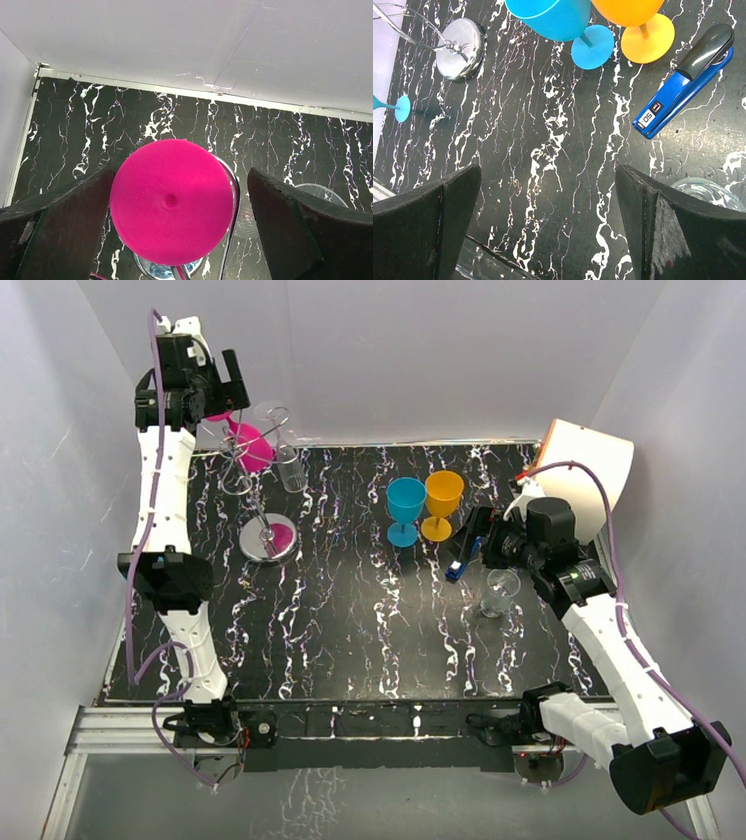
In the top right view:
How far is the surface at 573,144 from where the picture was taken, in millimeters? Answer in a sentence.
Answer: The estimated depth of the surface at 573,144 from the camera is 378 mm.
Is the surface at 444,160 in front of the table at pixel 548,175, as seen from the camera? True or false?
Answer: False.
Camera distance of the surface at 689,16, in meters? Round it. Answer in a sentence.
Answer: In this image, the depth of the surface at 689,16 is roughly 0.31 m.
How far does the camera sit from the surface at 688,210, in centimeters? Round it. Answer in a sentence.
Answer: Seen from the camera, the surface at 688,210 lies at a depth of 7 cm.
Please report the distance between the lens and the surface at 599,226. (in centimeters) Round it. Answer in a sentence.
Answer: The surface at 599,226 sits 35 cm from the camera.
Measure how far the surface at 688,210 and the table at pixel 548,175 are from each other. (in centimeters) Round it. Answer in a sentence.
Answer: The actual distance between the surface at 688,210 and the table at pixel 548,175 is close to 33 cm.
